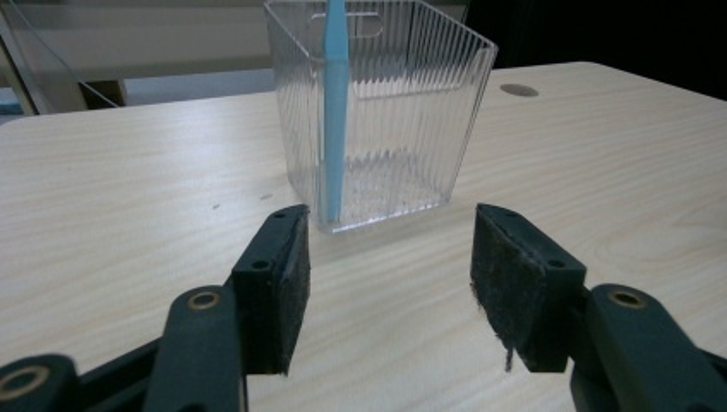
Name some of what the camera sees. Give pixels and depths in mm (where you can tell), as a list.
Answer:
- light blue toothbrush [335,112]: 179 mm
- clear ribbed plastic container [378,103]

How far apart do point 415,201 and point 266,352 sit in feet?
0.595

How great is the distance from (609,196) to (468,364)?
0.203 metres

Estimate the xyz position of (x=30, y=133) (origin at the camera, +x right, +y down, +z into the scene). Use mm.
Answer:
(-277, -61, 307)

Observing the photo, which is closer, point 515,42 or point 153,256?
point 153,256

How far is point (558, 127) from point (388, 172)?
264mm

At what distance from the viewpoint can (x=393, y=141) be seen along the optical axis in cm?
20.3

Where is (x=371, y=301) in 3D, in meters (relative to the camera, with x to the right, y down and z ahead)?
(0.004, 0.048, 0.187)

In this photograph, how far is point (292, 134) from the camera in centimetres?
23.2

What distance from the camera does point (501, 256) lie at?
8.6 centimetres

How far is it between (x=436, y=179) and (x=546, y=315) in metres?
0.171

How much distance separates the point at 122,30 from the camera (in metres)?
1.238

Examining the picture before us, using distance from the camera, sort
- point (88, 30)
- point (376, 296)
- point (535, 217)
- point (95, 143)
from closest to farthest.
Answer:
point (376, 296)
point (535, 217)
point (95, 143)
point (88, 30)

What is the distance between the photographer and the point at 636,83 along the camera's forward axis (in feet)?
1.809

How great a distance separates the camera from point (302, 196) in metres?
0.246

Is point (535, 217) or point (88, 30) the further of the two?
point (88, 30)

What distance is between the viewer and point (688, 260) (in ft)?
0.751

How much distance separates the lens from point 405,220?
243 mm
